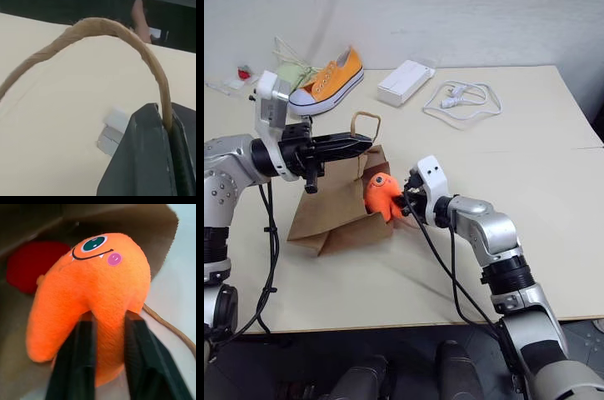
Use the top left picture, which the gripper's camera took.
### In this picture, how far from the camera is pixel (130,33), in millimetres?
91mm

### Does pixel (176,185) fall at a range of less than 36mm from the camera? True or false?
false

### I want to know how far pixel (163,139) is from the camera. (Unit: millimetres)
73mm

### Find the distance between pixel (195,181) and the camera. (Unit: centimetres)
6.2cm

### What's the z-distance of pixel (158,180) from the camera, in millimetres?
63mm

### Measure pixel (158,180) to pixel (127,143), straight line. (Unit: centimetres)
1.4cm

